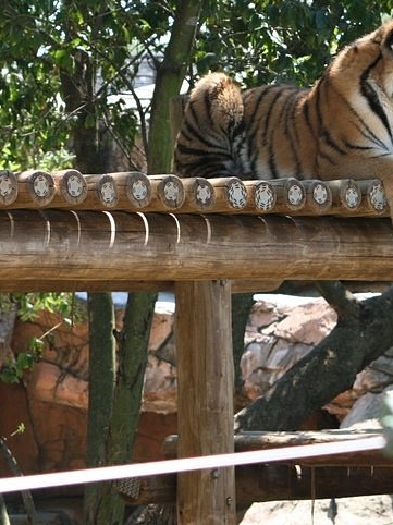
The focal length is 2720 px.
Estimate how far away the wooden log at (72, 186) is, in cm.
863.3
